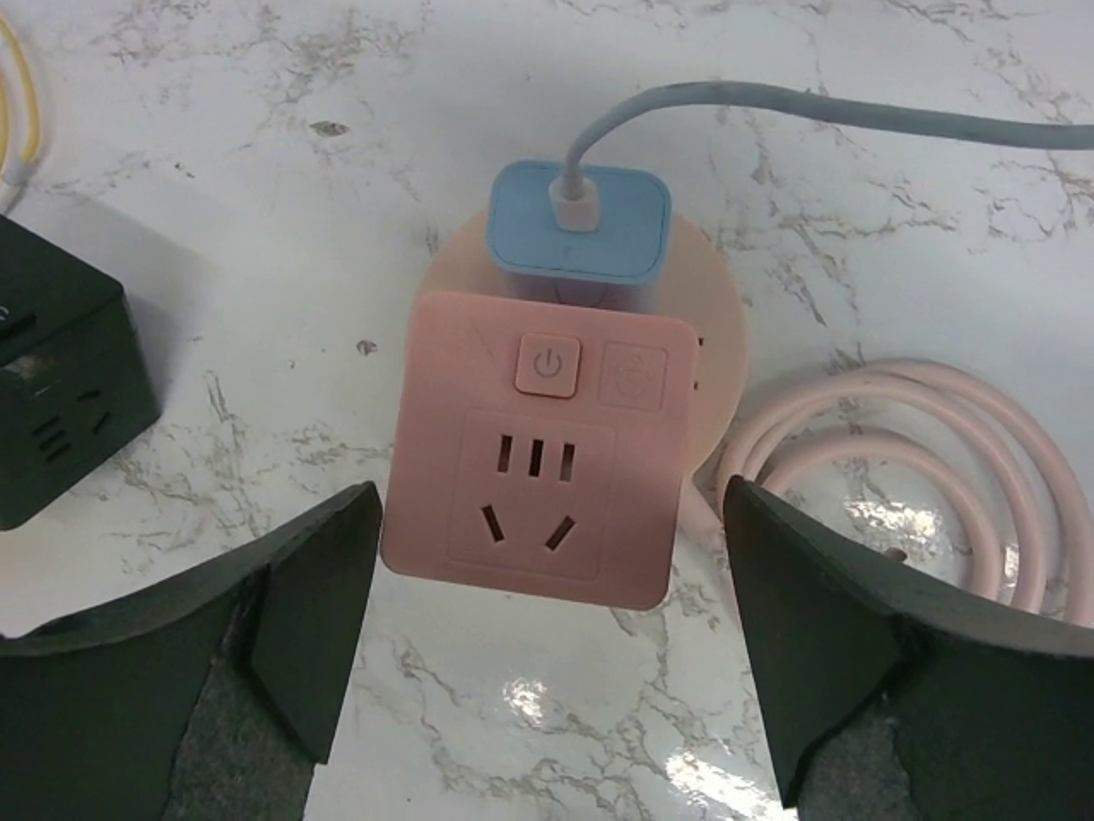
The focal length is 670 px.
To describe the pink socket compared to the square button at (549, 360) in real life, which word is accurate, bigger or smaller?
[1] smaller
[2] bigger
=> [2] bigger
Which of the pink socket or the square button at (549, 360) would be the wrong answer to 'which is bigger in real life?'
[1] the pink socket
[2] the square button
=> [2] the square button
